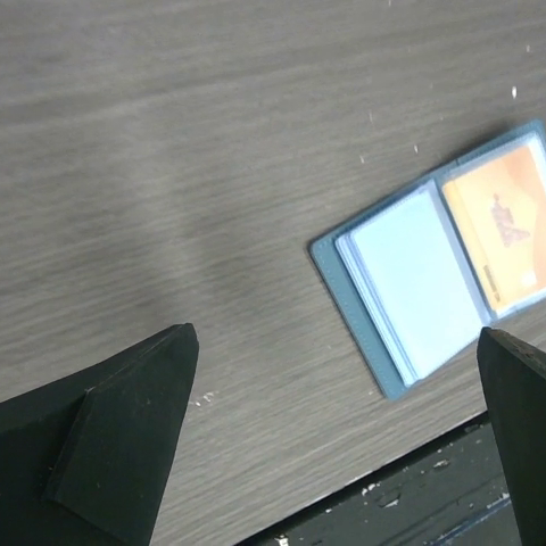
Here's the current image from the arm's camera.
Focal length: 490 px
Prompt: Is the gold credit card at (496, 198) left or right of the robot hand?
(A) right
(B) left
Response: (A)

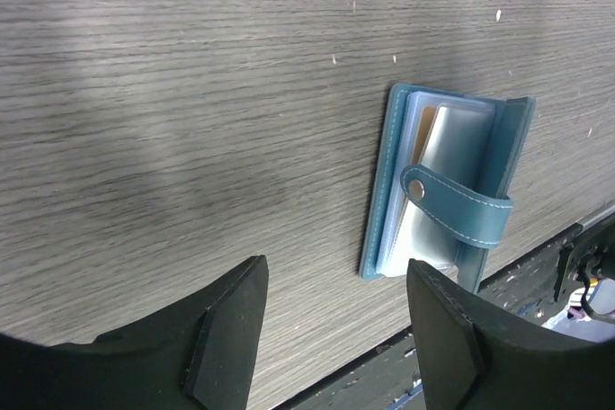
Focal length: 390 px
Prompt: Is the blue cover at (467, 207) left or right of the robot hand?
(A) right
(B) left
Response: (A)

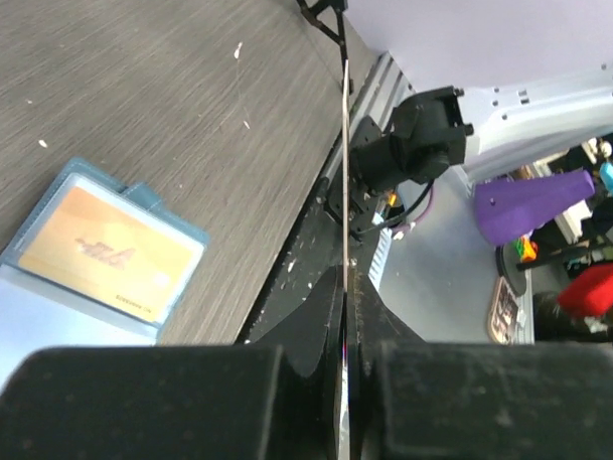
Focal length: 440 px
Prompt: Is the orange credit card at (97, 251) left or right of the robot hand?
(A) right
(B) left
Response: (B)

